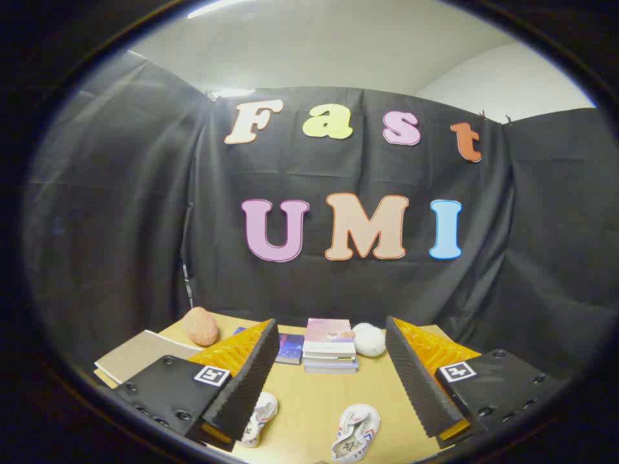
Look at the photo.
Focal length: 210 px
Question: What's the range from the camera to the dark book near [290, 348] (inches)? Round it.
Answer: The dark book near [290, 348] sits about 23 inches away.

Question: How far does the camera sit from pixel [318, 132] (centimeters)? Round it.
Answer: Depth: 89 centimeters.

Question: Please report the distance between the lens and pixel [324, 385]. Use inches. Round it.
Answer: Maybe 17 inches.

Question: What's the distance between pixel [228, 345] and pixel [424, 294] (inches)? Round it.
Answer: About 37 inches apart.

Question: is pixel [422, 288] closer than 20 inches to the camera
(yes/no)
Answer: No

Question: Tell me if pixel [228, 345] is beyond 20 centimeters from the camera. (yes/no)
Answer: No

